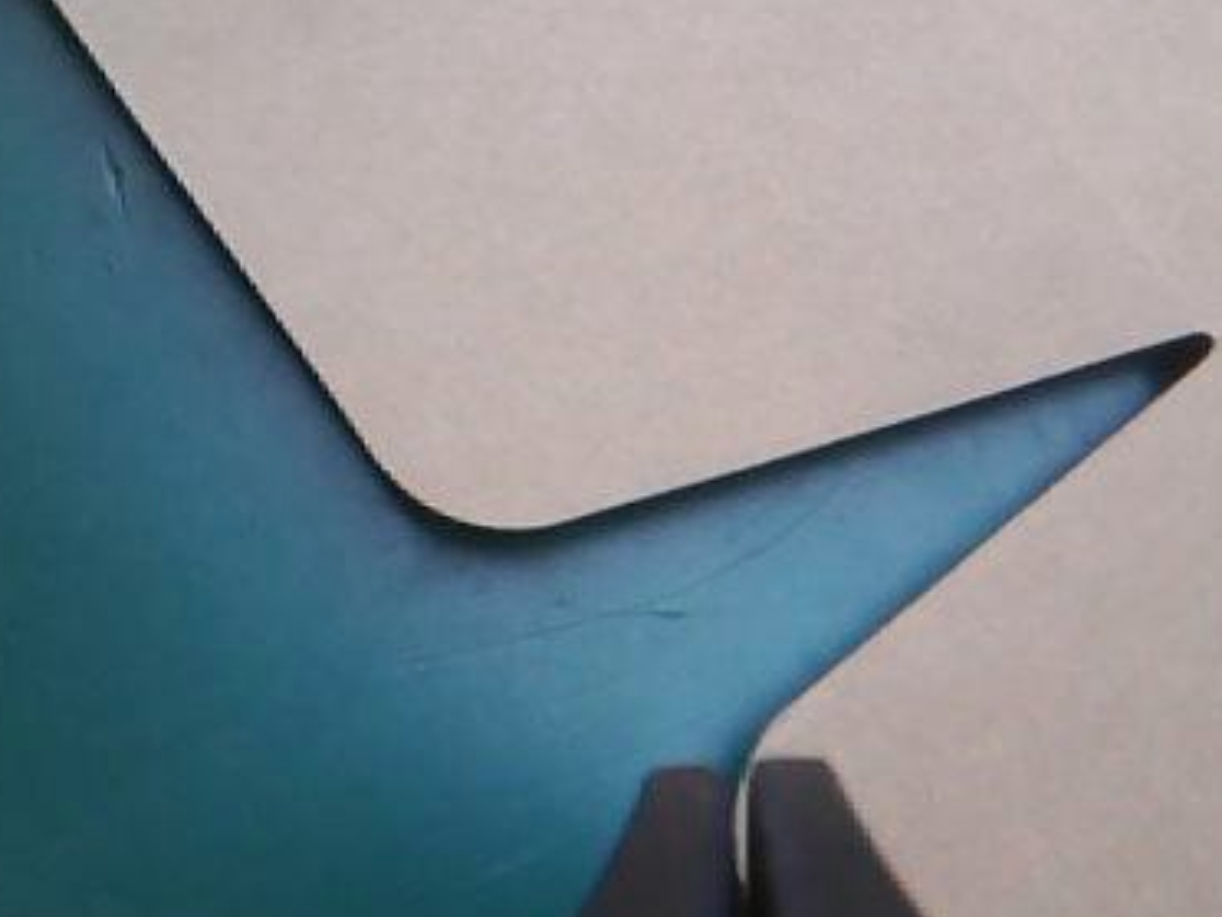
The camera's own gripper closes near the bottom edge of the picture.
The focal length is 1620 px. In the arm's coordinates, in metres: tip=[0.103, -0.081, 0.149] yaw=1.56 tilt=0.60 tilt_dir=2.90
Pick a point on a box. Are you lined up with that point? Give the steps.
Box: at (1003, 116)
Where the gripper would land, going straight down: (646, 860)
Offset right in the image ≈ 0.050 m
Offset up in the image ≈ 0.097 m
Image right, in the arm's axes = (cos(yaw), sin(yaw)) = (cos(1.56), sin(1.56)) = (0.011, 1.000)
Image up, in the arm's axes = (-sin(yaw), cos(yaw)) = (-1.000, 0.011)
Move = offset right · image right + offset up · image up = 0.050 · (0.011, 1.000) + 0.097 · (-1.000, 0.011) = (-0.096, 0.051) m
Target = tip + move = (0.103, -0.081) + (-0.096, 0.051) = (0.007, -0.030) m
Length of the move = √((-0.096)² + 0.051²) = 0.109 m
Lined up (within 0.02 m)? 0.109 ≥ 0.02, so no
